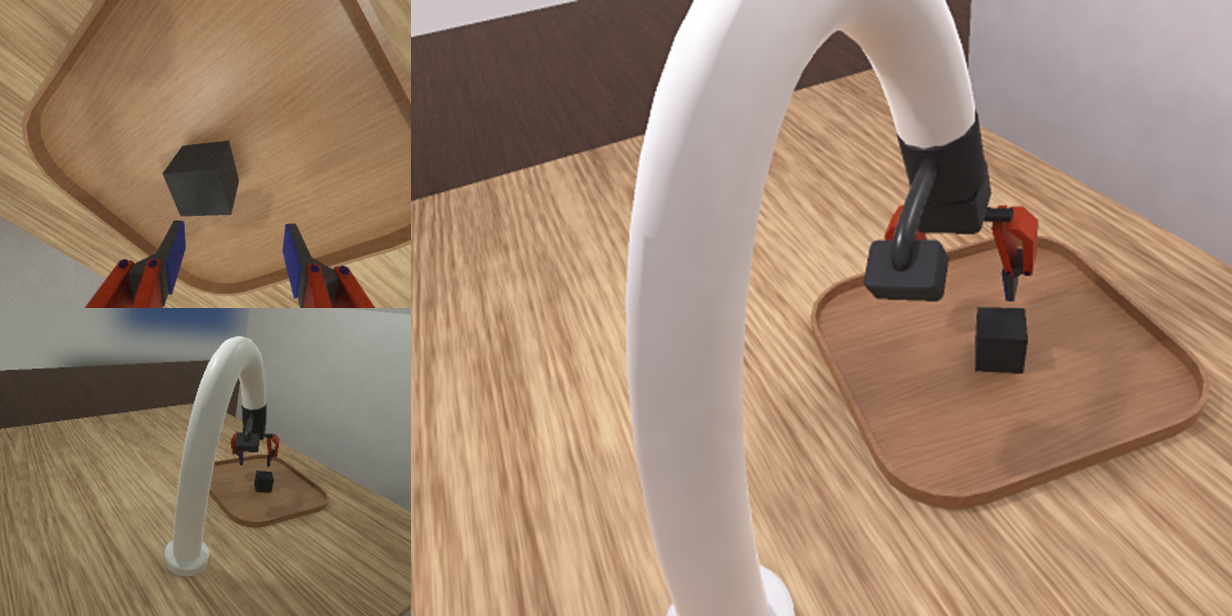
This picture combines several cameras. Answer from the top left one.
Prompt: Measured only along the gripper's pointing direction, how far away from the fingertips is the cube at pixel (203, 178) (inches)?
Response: 0.8 in

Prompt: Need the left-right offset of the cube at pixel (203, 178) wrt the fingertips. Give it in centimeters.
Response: Left 2.3 cm

